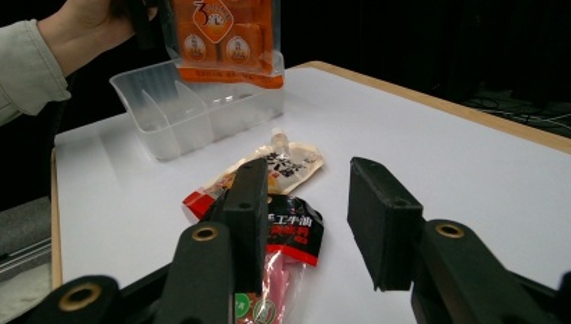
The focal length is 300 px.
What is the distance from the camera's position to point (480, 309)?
0.156 feet

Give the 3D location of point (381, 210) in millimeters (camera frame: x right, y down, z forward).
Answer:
(24, 12, 76)

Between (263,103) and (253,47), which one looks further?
(263,103)

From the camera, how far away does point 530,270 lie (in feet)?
0.762

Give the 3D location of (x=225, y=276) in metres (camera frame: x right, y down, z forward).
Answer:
(-0.011, 0.021, 0.056)

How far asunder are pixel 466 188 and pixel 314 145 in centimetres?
17.2

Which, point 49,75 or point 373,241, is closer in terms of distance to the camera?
point 373,241

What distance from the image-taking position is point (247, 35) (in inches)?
15.64

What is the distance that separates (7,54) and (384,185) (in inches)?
18.87

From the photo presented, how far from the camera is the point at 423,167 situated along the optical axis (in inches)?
13.64

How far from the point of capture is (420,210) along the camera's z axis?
0.072 meters

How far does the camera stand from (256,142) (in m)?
0.429

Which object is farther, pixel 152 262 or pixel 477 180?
pixel 477 180

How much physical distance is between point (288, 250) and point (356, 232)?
158mm

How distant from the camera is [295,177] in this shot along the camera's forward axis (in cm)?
33.8

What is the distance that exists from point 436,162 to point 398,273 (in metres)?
0.315

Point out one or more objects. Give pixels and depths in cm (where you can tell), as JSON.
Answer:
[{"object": "red-and-black packet", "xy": [289, 235], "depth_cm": 25.6}, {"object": "container", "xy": [199, 113]}, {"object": "pouch", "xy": [289, 162], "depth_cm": 36.8}]

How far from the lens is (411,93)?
53.5 cm
